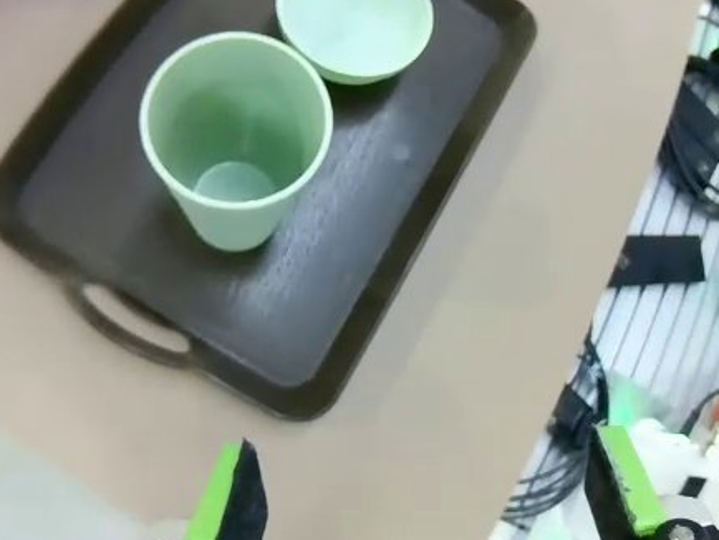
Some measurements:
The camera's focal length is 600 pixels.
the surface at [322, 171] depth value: 17.1 inches.
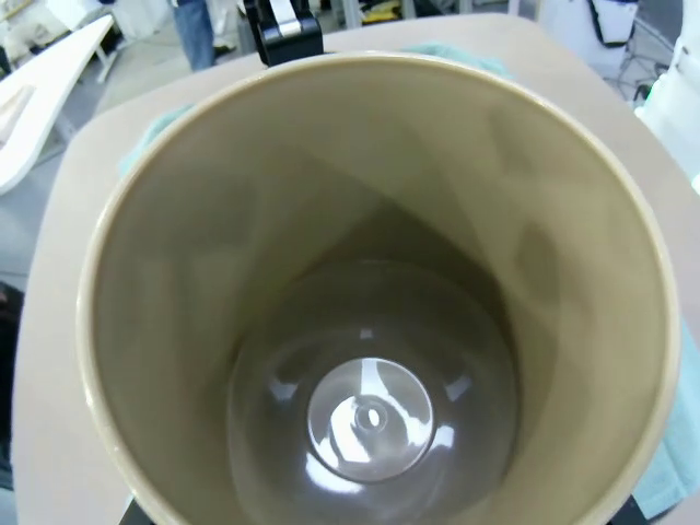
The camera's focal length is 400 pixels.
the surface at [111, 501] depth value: 7.1 inches.
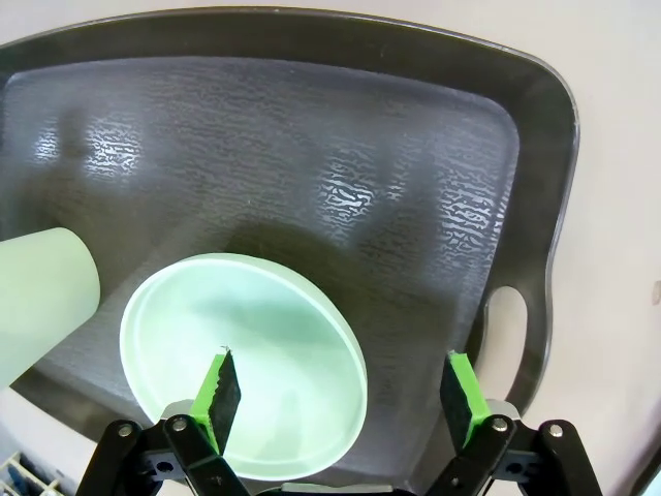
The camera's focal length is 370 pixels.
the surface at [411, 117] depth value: 6.3 inches.
